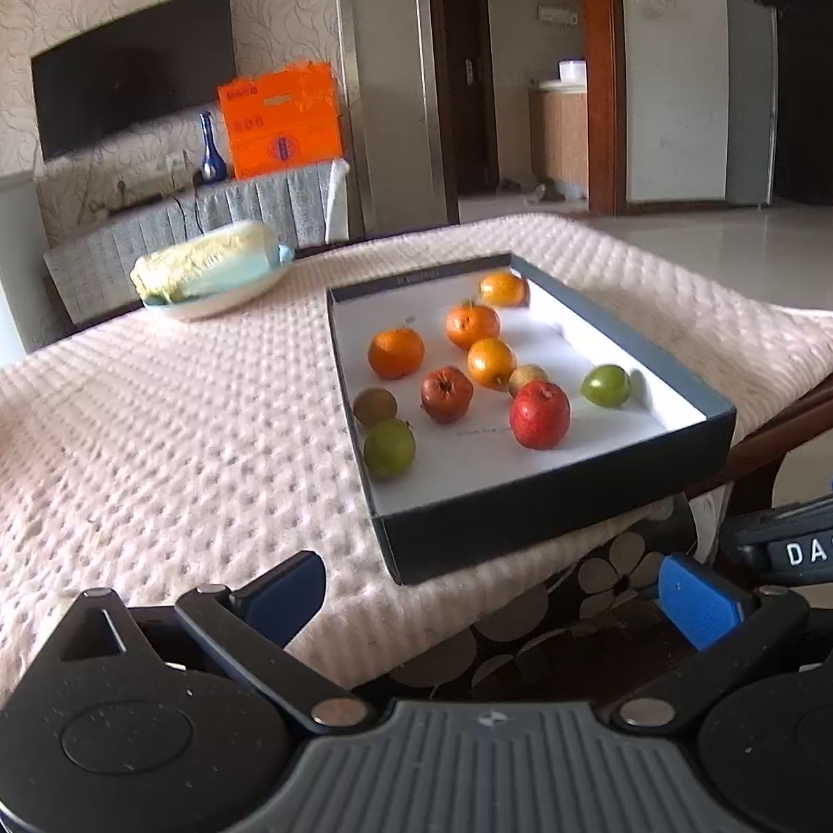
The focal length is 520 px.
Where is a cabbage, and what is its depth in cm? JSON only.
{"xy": [211, 267], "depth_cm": 51.9}
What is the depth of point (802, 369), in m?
0.328
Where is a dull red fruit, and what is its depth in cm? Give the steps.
Position in the image: (446, 394)
Opposite edges: (426, 374), (465, 413)
Size in the image = √((465 - 426)² + (413 - 374)²) = 55 px
Actual size ≈ 3.2 cm
Depth = focal length × actual size / size in the image = 520 × 3.2 / 55 = 30.3 cm
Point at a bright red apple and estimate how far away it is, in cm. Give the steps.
Position in the image: (540, 415)
Opposite edges: (539, 381), (539, 449)
Size in the image = 449 - 381 = 68 px
Actual size ≈ 3.6 cm
Depth = focal length × actual size / size in the image = 520 × 3.6 / 68 = 27.5 cm
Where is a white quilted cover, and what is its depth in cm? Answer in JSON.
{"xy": [148, 445], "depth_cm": 32.2}
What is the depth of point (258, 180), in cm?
153.6
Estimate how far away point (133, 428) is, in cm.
34.5
